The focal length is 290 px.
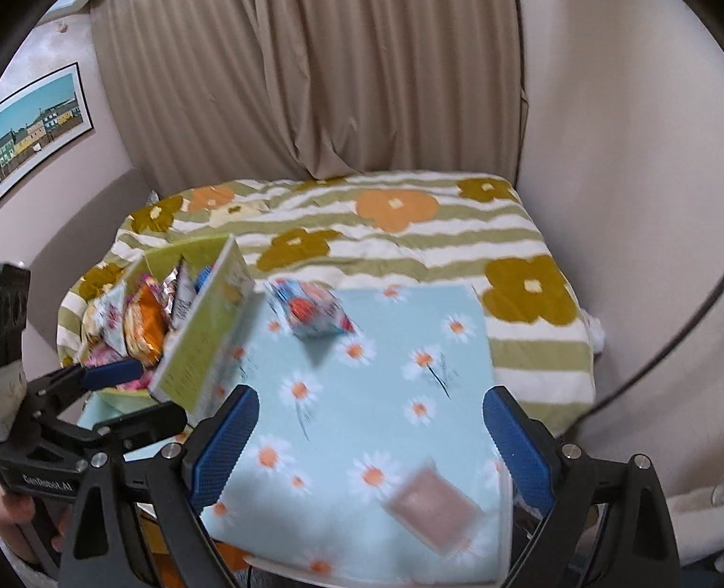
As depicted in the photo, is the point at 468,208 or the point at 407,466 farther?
the point at 468,208

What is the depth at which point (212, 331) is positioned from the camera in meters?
0.374

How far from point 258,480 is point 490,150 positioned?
1.550m

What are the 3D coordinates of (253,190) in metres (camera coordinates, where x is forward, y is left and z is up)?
(1.348, 0.557, 0.537)

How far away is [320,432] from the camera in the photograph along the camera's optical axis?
325 mm

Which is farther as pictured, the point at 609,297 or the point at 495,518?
the point at 609,297

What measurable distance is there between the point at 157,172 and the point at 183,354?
5.493 feet

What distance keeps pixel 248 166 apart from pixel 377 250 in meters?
1.074

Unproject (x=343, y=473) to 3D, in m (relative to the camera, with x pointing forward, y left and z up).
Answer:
(0.283, 0.022, -0.203)

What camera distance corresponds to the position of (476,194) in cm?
102.0

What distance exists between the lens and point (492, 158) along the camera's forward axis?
125.6cm

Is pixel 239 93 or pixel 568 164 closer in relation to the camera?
pixel 568 164

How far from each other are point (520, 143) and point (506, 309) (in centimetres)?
101.3

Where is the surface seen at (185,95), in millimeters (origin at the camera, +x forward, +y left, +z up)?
(1051, 933, 1067)

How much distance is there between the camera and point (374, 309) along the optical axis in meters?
0.460

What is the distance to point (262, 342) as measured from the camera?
0.439 meters

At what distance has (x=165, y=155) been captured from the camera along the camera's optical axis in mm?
1277

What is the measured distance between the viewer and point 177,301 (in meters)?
0.366

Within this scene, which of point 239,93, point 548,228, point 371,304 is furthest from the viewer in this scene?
point 239,93

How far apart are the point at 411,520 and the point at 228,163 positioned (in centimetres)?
172.8

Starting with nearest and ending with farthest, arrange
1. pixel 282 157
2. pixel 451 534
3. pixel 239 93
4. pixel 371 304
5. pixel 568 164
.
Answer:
1. pixel 451 534
2. pixel 371 304
3. pixel 568 164
4. pixel 239 93
5. pixel 282 157

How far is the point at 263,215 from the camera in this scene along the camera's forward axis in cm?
111.2

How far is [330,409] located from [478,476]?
0.199 metres
